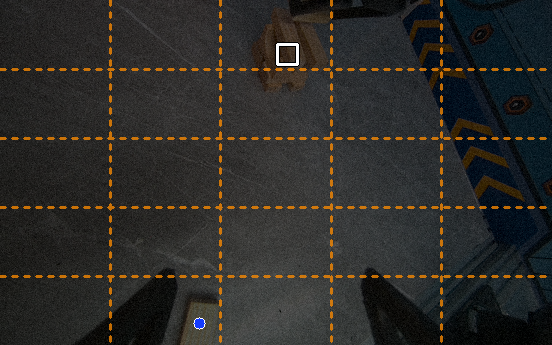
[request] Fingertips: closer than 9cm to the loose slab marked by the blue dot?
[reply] no
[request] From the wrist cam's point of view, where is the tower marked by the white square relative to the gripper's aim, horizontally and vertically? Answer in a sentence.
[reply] The sideways and vertical offset from the gripper's axis to the tower marked by the white square is 2.6cm right and 9.8cm up.
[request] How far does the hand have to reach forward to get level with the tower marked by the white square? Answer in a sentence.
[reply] Depth-wise, along the approach, the tower marked by the white square lies in front of the fingers by 21.7cm.
